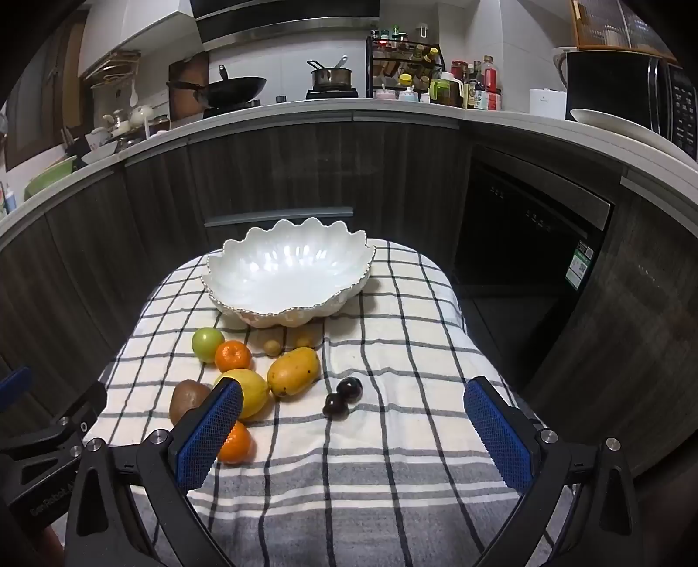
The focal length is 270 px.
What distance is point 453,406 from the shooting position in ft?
0.919

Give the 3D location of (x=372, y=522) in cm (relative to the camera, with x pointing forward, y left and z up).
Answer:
(18.1, -1.7, -20.0)

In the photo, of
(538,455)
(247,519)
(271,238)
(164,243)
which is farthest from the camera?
(164,243)

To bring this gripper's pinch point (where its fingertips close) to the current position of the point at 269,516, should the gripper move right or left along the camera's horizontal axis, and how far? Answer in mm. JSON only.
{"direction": "left", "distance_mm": 79}

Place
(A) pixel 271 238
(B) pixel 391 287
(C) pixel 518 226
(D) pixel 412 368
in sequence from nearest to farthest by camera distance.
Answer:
(D) pixel 412 368 < (B) pixel 391 287 < (A) pixel 271 238 < (C) pixel 518 226

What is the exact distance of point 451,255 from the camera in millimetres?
1043

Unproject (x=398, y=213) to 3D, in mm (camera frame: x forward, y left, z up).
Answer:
(932, -162, 316)

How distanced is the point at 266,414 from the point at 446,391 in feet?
0.695

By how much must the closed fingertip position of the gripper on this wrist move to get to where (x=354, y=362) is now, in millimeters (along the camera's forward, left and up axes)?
(209, -1, -43)

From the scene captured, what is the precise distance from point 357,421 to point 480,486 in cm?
15.2

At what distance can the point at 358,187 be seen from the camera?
872 mm

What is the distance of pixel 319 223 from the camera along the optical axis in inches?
20.65

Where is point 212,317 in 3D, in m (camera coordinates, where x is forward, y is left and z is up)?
(0.406, 0.235, -0.028)

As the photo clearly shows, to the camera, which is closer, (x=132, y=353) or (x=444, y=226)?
(x=132, y=353)

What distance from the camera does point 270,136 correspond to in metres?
0.742

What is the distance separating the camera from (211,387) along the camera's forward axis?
0.300m

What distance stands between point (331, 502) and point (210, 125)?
101.8cm

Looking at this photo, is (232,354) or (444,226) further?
(444,226)

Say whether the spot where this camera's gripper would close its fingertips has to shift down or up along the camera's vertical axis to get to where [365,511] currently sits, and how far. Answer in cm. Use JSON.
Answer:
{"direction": "down", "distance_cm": 15.6}

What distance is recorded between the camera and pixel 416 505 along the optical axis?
0.191 meters

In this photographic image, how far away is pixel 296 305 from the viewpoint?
1.393 feet

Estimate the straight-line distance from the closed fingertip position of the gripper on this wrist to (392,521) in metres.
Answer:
0.175

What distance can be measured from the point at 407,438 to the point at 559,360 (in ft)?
1.337

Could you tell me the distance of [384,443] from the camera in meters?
0.250

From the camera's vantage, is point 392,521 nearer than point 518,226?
Yes

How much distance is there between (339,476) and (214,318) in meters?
0.316

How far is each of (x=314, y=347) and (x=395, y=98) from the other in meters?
1.079
